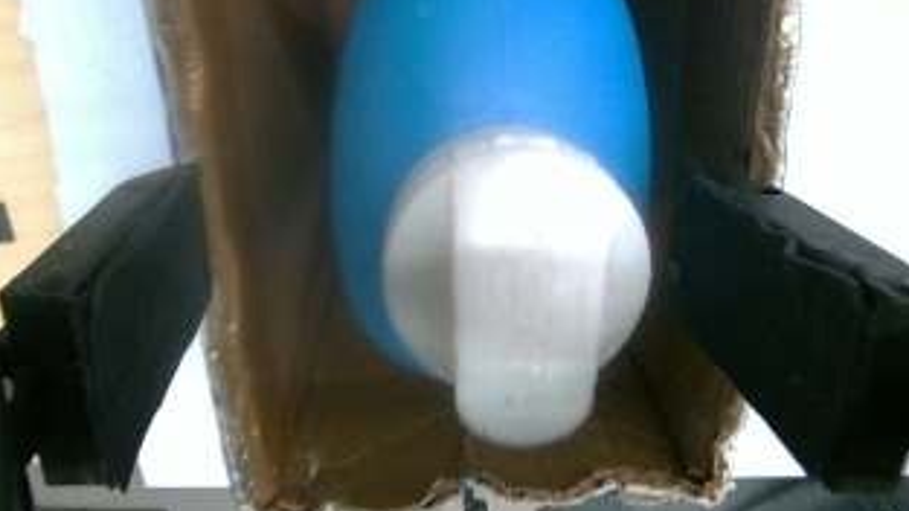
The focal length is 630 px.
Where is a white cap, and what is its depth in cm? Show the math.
Position in the image: (515, 256)
Endpoints: (452, 382), (573, 150)
Apparent size = √((573 - 452)² + (382 - 150)²) = 262 px
Actual size ≈ 3.0 cm
Distance = focal length × actual size / apparent size = 630 × 3.0 / 262 = 7.2 cm
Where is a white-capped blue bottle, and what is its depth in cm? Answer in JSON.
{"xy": [492, 143], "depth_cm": 7.6}
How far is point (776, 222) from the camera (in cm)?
7.6
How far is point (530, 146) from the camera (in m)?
0.075
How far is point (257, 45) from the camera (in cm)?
14.1
